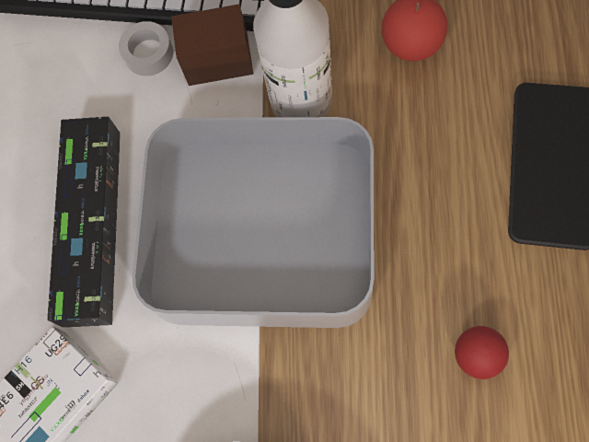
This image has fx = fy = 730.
The range from the camera to point (x=265, y=183) is 68cm.
Measured from the camera, the box seen at (x=85, y=224) is 64cm away.
In camera coordinates, the phone seen at (x=555, y=167) has a depth of 66cm.
The depth at the ball seen at (x=481, y=352) is 58cm.
